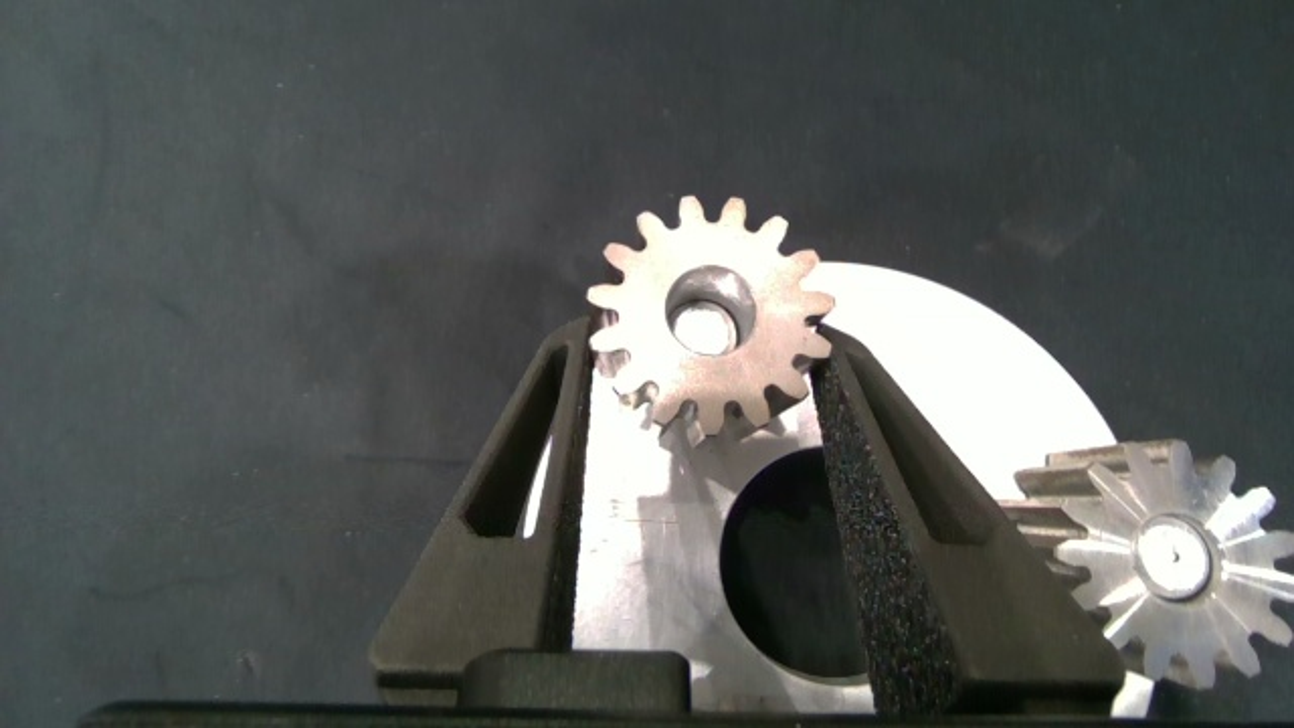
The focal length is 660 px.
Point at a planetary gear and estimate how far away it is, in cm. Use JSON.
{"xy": [712, 282], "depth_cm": 11.2}
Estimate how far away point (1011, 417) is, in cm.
14.6
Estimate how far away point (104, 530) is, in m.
0.156
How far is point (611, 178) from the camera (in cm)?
17.0
